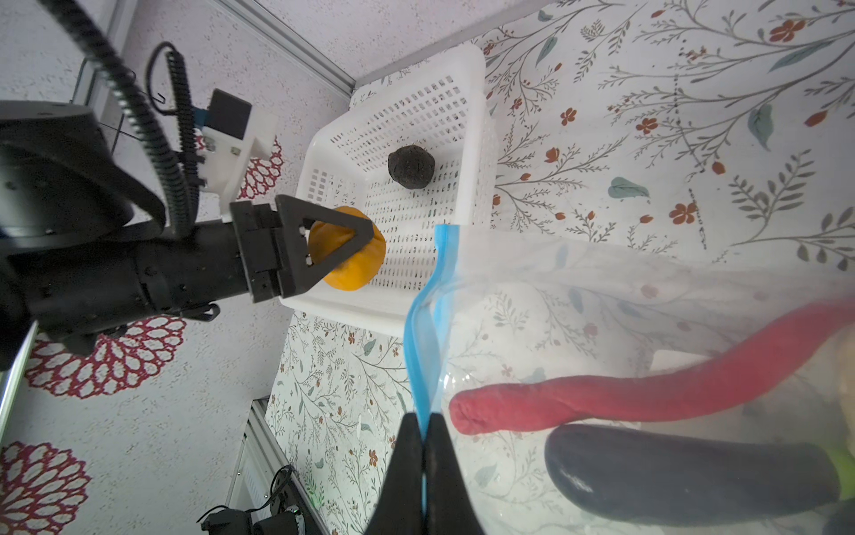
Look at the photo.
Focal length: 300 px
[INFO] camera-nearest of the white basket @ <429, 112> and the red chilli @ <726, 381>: the red chilli
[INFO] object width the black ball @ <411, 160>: 2.4 inches
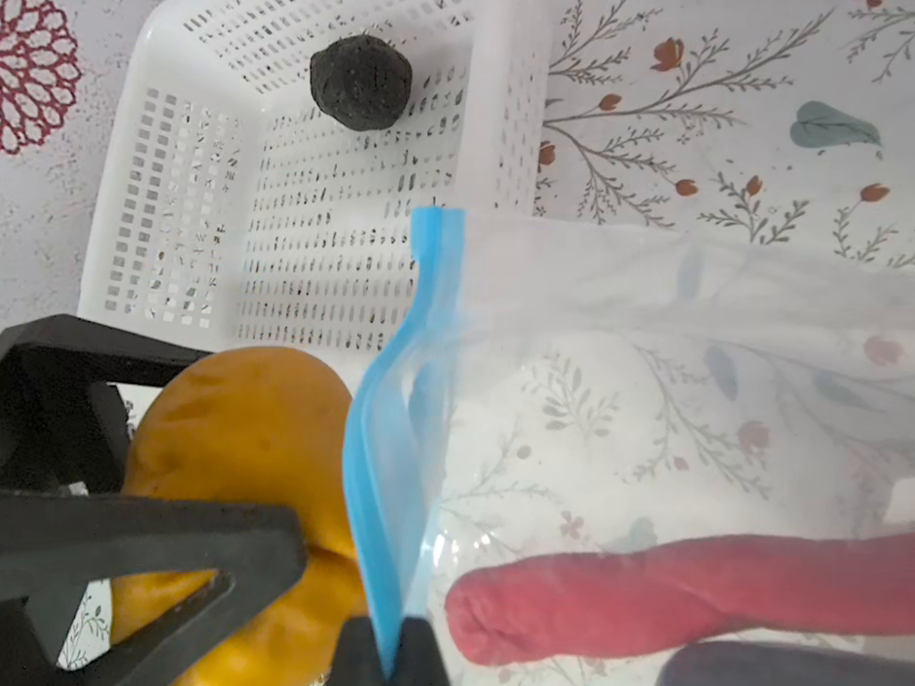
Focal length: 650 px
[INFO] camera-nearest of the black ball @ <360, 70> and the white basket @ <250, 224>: the black ball
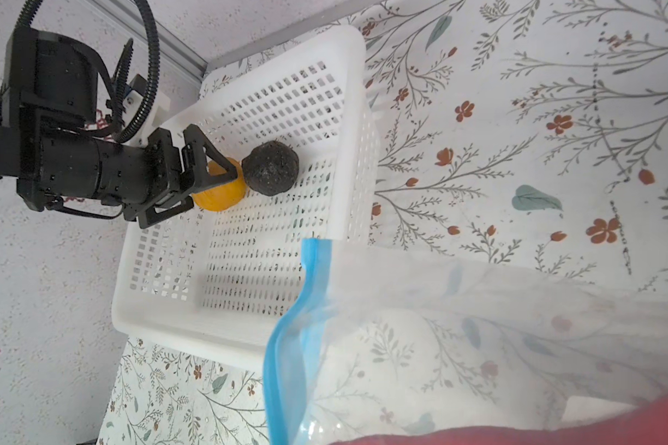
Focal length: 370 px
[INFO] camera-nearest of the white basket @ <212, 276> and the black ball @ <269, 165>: the black ball
